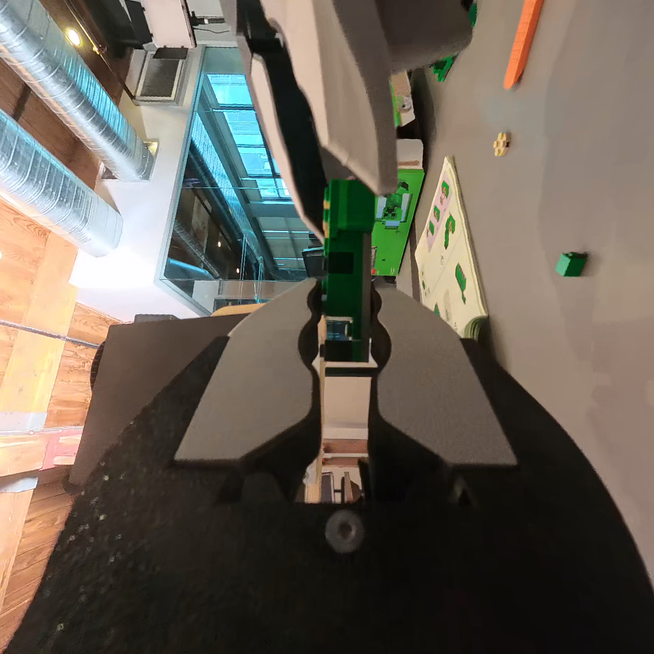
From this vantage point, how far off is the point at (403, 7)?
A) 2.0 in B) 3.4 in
B
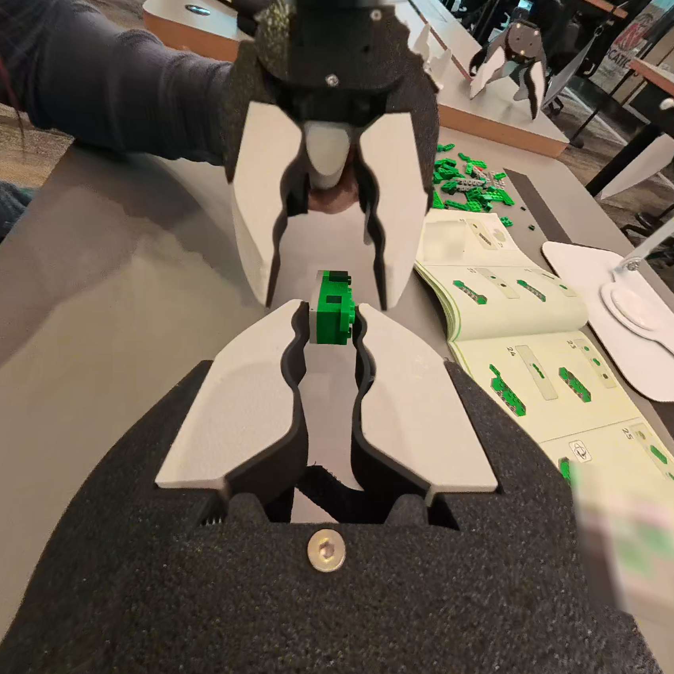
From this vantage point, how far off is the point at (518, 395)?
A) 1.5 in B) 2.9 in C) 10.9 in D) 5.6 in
C
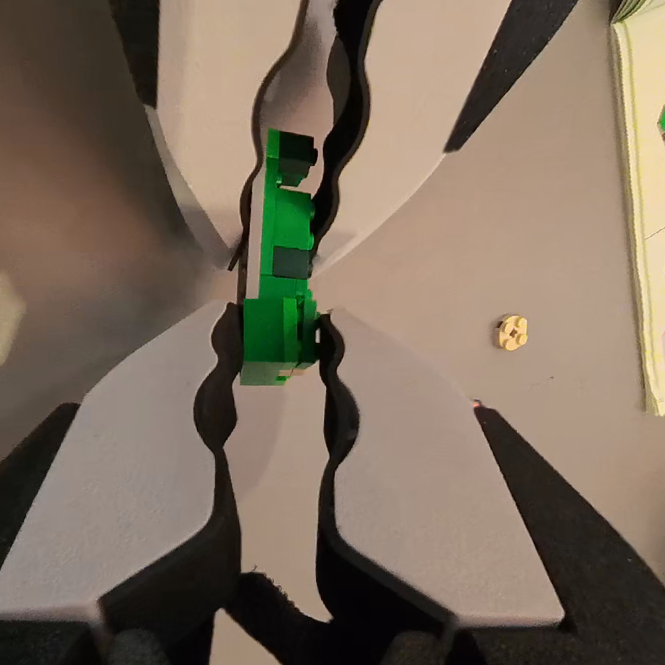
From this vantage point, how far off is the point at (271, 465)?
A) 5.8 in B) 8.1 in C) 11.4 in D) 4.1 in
B
